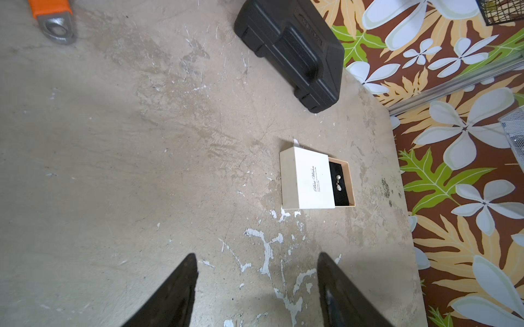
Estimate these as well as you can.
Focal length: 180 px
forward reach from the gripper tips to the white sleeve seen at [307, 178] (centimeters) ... 18.9
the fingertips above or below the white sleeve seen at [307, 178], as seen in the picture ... below
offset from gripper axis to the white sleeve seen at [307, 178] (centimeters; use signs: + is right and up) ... +7.7, -6.8
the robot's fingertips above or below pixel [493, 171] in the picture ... below
